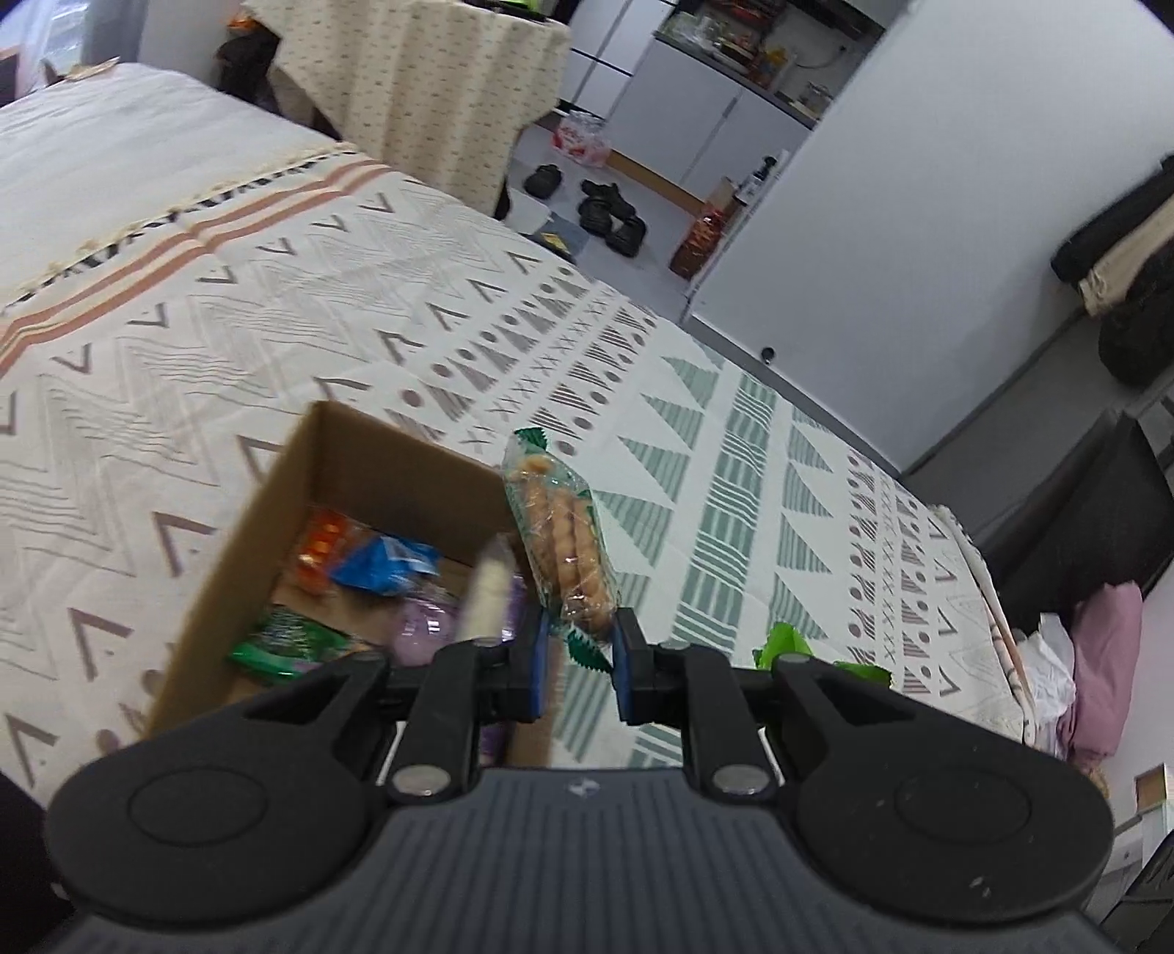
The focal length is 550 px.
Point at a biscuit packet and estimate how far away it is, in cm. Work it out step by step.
Pixel: (562, 544)
Edge pixels: (525, 546), (598, 522)
Size in pixels = √((598 − 525)² + (546 − 522)²) = 77 px
Physical size ≈ 2.2 cm
Distance = focal length × physical size / size in pixels = 550 × 2.2 / 77 = 15.7 cm
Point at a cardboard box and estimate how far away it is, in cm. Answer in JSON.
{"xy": [243, 529], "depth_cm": 19.5}
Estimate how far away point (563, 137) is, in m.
2.11
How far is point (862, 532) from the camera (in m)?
0.56
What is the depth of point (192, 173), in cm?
44.4
